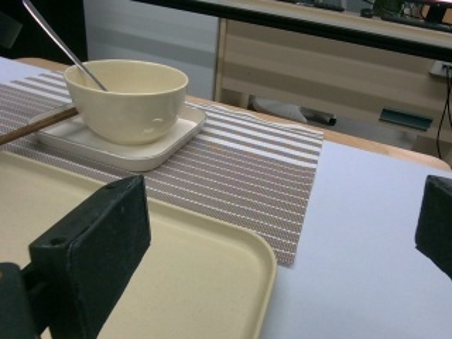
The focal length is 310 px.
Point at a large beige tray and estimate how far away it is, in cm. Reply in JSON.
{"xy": [197, 295], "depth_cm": 18.4}
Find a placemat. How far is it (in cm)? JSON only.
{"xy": [238, 175], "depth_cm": 31.1}
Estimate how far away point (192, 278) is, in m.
0.195
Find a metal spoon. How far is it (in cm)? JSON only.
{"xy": [69, 52], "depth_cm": 32.1}
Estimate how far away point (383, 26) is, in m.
1.119
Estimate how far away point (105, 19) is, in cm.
150.6
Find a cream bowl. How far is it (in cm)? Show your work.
Pixel: (129, 115)
Endpoints: (74, 101), (184, 101)
Span in the image = 184 − 74 = 110 px
Physical span ≈ 10.1 cm
Distance from the camera = focal length × physical span ÷ span in the image = 310 × 10.1 ÷ 110 = 28.5 cm
